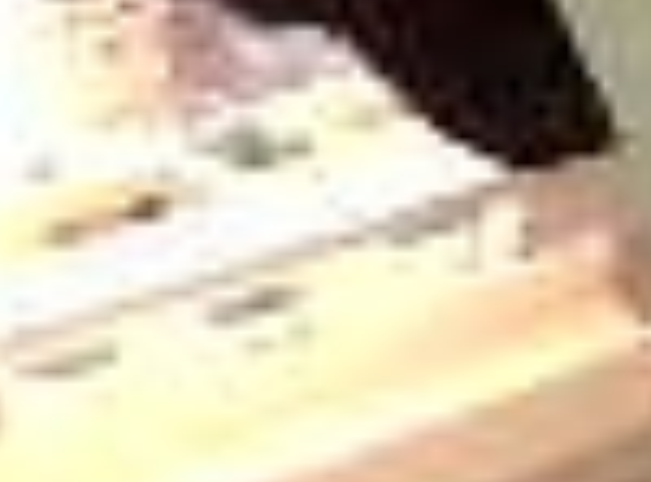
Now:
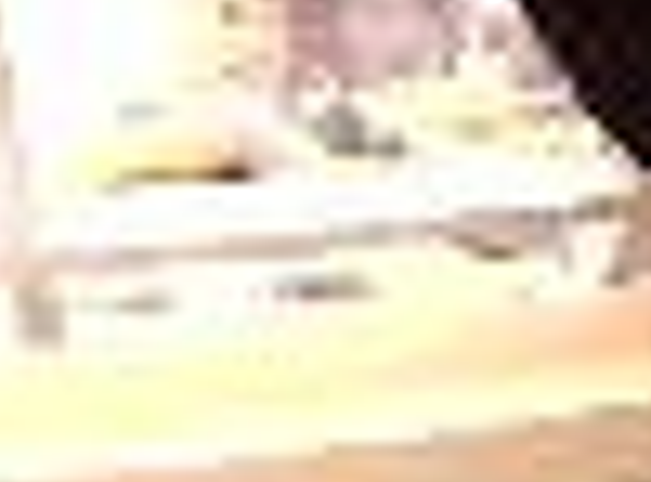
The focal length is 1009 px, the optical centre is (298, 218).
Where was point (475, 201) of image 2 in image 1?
[382, 203]
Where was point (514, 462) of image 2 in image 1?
[476, 450]
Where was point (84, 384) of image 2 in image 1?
[37, 459]
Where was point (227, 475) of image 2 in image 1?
out of view
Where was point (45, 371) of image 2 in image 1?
out of view
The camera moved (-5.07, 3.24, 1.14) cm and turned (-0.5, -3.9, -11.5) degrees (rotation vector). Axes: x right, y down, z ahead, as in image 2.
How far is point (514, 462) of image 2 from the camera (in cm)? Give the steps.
Match in image 1: (476, 450)
Lens distortion: too large to triangulate
Depth ≈ 153.6 cm
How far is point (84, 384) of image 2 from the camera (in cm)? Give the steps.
Match in image 1: (37, 459)
Lens distortion: too large to triangulate
Depth ≈ 156.9 cm
